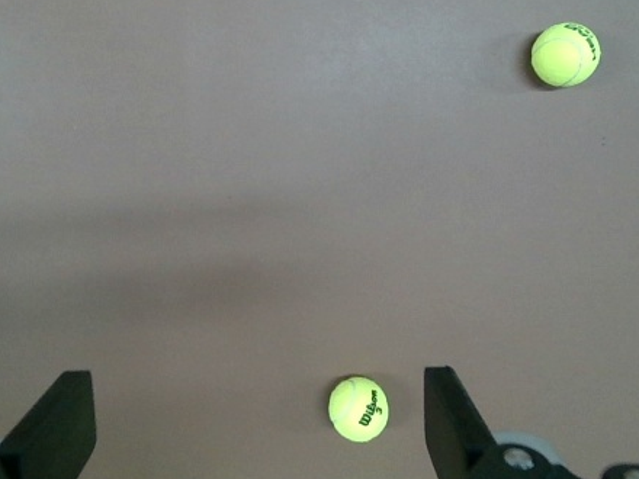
Q1. I'm wondering whether the ball located at column 359, row 412 is less wide than 100 millimetres.
A: Yes
B: No
A1. A

Q2. Estimate depth: the ball located at column 359, row 412.
A: 83 millimetres
B: 613 millimetres
C: 315 millimetres
D: 162 millimetres
A2. B

